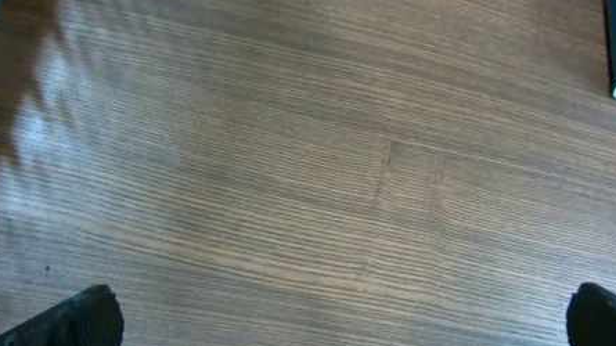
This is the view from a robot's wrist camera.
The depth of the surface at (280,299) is 10.2 in.
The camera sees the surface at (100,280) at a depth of 9.8 in.
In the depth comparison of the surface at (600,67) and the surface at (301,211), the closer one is the surface at (301,211).
